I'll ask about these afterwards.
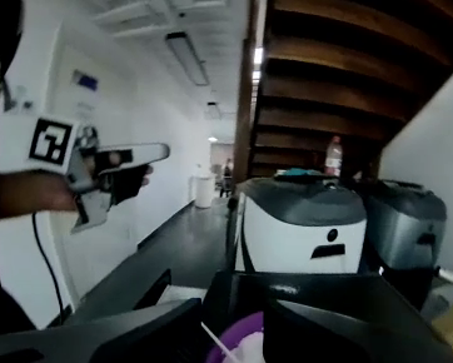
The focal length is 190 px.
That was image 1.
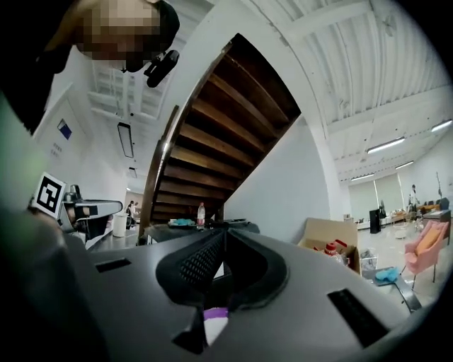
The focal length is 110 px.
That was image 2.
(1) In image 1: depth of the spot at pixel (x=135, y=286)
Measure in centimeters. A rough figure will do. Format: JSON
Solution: {"answer_cm": 151}
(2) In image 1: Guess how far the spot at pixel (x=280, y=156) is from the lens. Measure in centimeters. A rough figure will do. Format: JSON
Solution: {"answer_cm": 188}
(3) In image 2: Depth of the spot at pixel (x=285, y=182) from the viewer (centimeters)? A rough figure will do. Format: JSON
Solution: {"answer_cm": 130}
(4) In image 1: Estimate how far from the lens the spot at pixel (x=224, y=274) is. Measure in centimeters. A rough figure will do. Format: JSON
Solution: {"answer_cm": 48}
